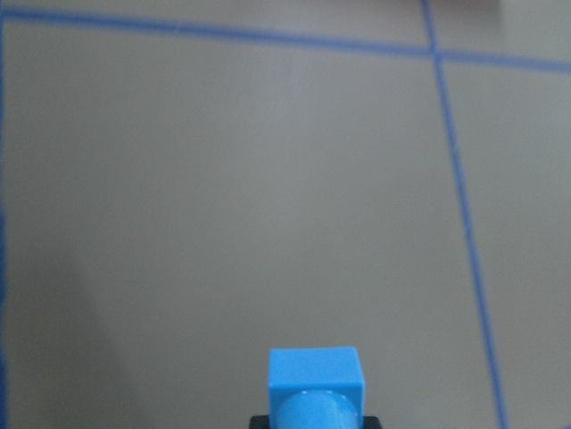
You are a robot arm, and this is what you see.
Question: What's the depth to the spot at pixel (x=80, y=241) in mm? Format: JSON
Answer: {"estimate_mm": 301}

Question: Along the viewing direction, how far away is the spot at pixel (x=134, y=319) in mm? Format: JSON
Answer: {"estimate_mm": 301}

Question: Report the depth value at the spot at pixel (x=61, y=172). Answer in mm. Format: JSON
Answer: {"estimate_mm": 307}

